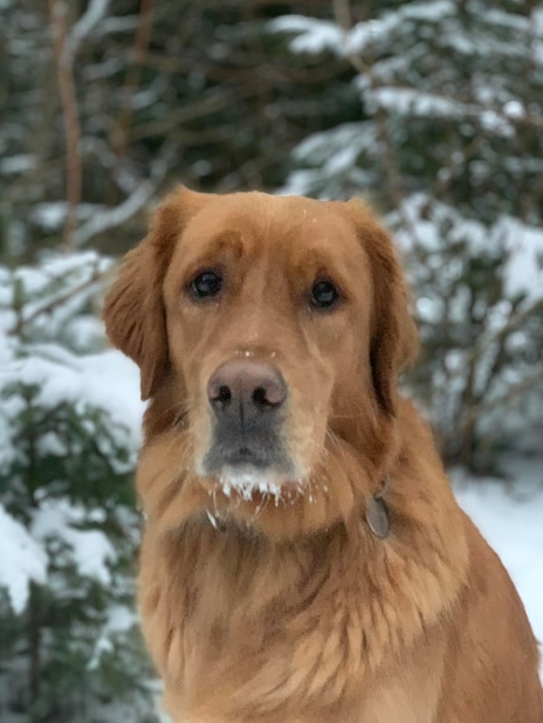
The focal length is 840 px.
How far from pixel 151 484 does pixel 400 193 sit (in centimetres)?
316

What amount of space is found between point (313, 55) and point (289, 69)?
371 millimetres

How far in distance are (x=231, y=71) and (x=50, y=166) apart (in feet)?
5.46

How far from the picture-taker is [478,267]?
4910 mm

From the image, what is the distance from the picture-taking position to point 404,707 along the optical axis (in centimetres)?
181

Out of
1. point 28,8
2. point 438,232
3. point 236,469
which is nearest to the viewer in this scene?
point 236,469

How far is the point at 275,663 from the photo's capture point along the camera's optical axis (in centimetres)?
187

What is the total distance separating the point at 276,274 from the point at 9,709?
200 cm

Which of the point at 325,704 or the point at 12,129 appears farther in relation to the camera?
the point at 12,129

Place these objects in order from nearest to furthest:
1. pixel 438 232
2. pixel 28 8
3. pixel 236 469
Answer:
1. pixel 236 469
2. pixel 438 232
3. pixel 28 8

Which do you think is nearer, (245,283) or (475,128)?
(245,283)

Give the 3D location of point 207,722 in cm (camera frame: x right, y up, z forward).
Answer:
(-14, -80, 186)

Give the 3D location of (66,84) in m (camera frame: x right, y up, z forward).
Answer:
(-1.16, 1.57, 4.73)

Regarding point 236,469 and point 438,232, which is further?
point 438,232

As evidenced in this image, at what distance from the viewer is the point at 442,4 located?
4711 mm

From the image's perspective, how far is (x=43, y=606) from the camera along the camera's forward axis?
8.71ft

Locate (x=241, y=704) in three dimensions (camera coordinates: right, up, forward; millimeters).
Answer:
(-66, -759, 1851)

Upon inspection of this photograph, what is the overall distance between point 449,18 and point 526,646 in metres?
3.67

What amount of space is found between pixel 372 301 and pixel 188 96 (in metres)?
6.21

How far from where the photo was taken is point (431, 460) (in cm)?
214

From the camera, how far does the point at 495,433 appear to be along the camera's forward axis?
5.09 m

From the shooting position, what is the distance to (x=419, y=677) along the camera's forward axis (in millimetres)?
1846

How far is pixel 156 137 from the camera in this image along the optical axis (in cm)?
823
